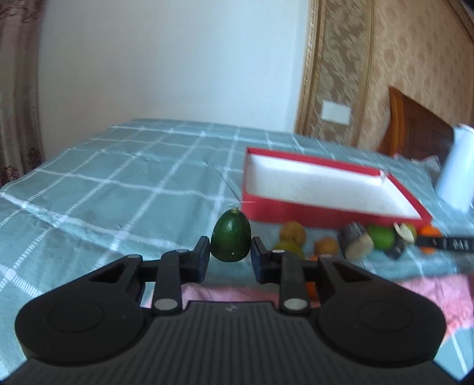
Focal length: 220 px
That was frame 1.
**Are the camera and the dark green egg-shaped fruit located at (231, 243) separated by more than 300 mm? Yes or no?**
No.

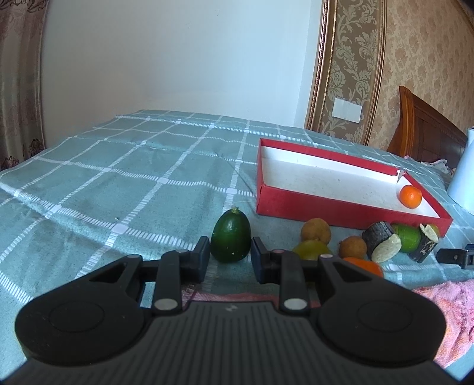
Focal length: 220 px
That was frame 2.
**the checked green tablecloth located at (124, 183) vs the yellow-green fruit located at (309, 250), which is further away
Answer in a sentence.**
Of the two, the checked green tablecloth located at (124, 183) and the yellow-green fruit located at (309, 250), the farther is the checked green tablecloth.

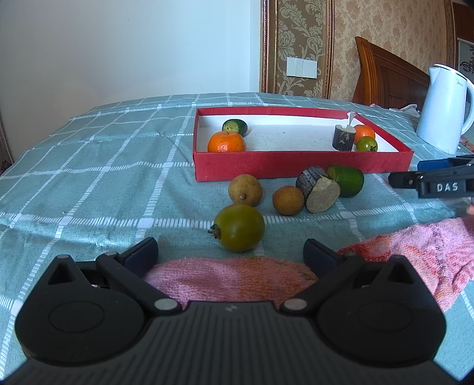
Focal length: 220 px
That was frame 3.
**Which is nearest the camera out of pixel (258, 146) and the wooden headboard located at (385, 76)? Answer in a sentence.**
Checking pixel (258, 146) against the wooden headboard located at (385, 76), the one with less depth is pixel (258, 146).

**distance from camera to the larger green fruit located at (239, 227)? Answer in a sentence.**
The larger green fruit located at (239, 227) lies at roughly 139 mm from the camera.

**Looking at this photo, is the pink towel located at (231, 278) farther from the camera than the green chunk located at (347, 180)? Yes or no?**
No.

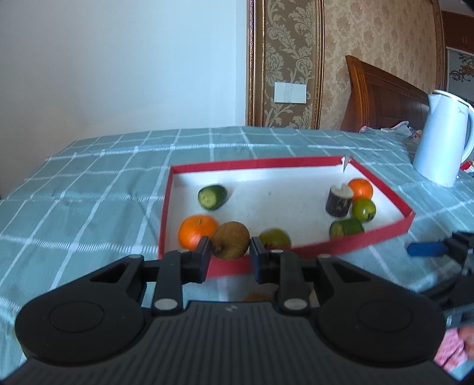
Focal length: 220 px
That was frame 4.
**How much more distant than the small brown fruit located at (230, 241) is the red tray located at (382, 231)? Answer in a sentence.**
Relative to the small brown fruit located at (230, 241), the red tray located at (382, 231) is further back by 58 mm.

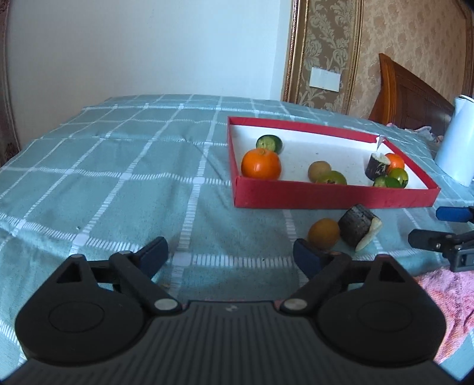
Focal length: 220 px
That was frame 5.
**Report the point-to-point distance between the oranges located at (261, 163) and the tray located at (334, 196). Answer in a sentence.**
The distance separating the oranges located at (261, 163) and the tray located at (334, 196) is roughly 81 mm.

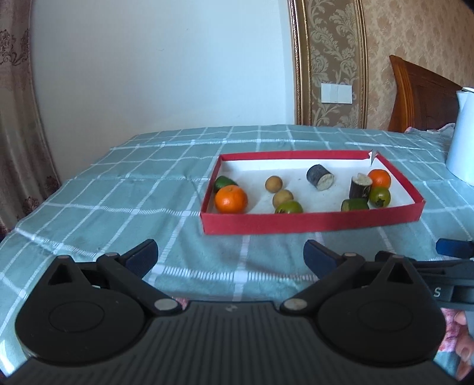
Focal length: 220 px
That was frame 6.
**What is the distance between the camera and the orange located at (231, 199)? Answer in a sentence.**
The camera is separated from the orange located at (231, 199) by 276 mm.

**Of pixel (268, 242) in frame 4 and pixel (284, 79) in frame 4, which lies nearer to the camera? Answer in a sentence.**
In the comparison between pixel (268, 242) in frame 4 and pixel (284, 79) in frame 4, the closer to the camera is pixel (268, 242) in frame 4.

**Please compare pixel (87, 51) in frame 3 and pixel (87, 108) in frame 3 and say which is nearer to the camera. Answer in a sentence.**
Depth-wise, of pixel (87, 51) in frame 3 and pixel (87, 108) in frame 3, the nearer is pixel (87, 51) in frame 3.

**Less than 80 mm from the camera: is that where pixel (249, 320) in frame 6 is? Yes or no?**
Yes.

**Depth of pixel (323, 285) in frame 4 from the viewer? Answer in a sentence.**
Measured from the camera, pixel (323, 285) in frame 4 is 77 mm away.

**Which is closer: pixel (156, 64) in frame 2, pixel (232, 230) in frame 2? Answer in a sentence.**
Of the two, pixel (156, 64) in frame 2 and pixel (232, 230) in frame 2, the one nearest the camera is pixel (232, 230) in frame 2.

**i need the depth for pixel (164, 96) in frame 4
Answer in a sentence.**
The estimated depth of pixel (164, 96) in frame 4 from the camera is 777 mm.

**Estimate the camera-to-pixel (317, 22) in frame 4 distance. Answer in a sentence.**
Pixel (317, 22) in frame 4 is at a depth of 754 mm.

